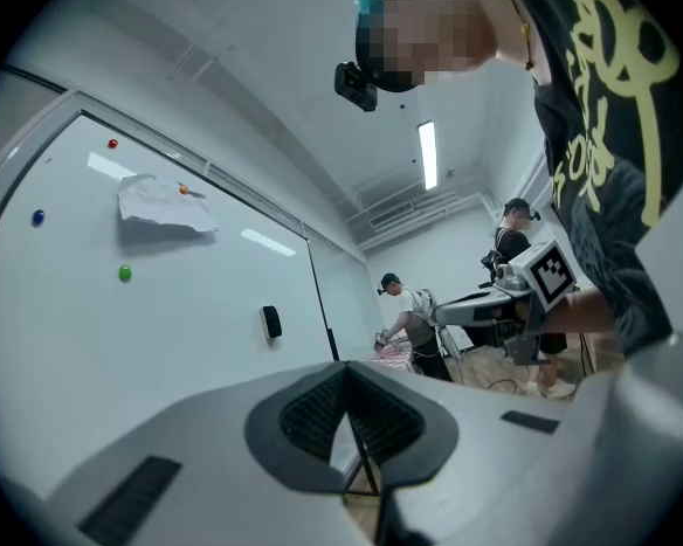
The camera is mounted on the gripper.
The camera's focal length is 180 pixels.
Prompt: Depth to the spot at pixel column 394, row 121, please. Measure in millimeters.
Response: 1747

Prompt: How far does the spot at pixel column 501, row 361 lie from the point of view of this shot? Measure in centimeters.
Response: 179.8

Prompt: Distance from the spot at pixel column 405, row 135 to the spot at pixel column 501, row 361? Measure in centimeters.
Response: 338.4

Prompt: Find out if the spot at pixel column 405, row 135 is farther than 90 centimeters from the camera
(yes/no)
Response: Yes.

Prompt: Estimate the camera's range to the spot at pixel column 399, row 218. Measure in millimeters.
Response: 3187

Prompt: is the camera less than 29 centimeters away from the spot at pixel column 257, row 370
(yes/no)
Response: No.

